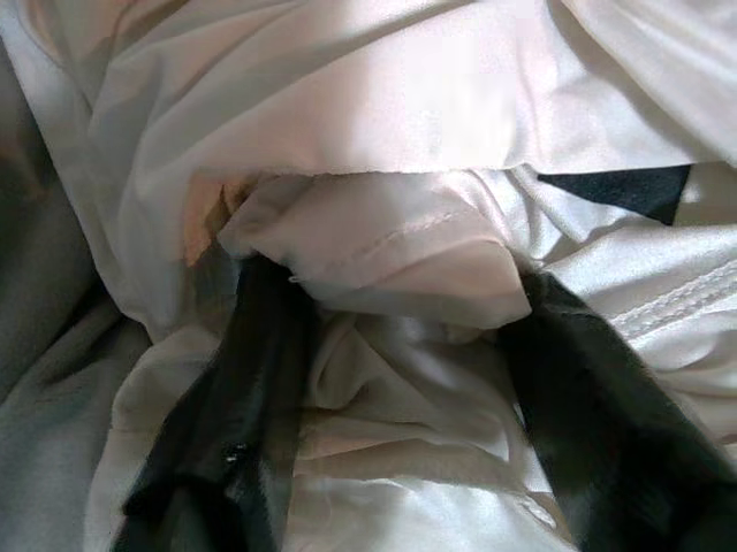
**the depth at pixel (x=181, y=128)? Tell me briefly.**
The camera sees pixel (x=181, y=128) at a depth of 78 mm.

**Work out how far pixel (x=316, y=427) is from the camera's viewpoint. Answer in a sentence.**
The distance from the camera to pixel (x=316, y=427) comes out to 85 mm.

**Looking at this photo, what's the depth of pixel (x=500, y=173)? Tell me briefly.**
Pixel (x=500, y=173) sits 88 mm from the camera.

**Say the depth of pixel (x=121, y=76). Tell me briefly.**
Judging by eye, pixel (x=121, y=76) is 89 mm from the camera.

